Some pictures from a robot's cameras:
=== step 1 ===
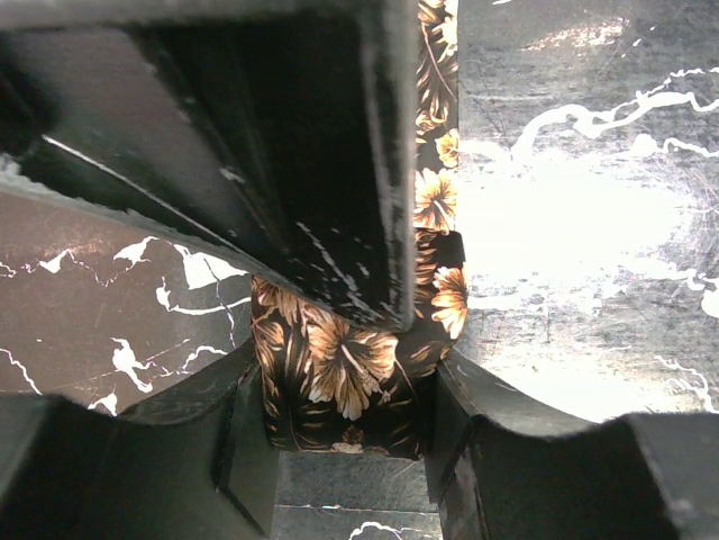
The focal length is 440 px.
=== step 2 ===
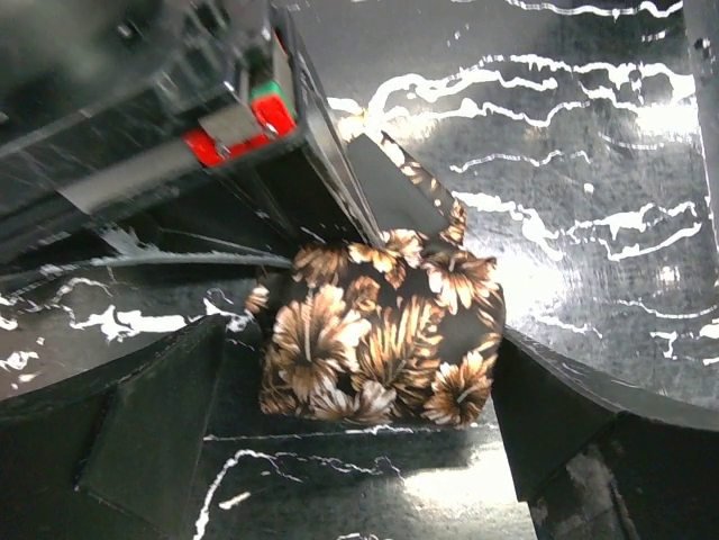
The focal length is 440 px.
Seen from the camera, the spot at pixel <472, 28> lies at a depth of 18.6 cm.
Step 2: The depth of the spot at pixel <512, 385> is 12.0 cm.
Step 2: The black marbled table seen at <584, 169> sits 18.2 cm from the camera.
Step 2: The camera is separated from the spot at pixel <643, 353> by 17.4 cm.
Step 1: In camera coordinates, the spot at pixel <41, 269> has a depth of 16.9 cm.
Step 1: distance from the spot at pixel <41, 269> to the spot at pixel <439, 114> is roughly 16.1 cm
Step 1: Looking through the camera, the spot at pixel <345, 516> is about 16.1 cm away.
